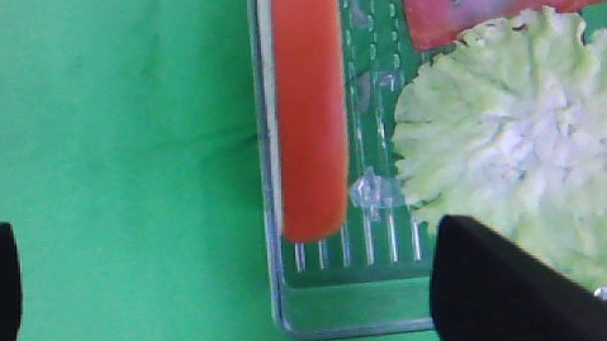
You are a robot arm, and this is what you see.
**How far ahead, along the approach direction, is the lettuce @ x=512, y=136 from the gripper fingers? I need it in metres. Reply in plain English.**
0.151 m forward.

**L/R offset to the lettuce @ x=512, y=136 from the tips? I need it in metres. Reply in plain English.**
Probably 0.130 m right.

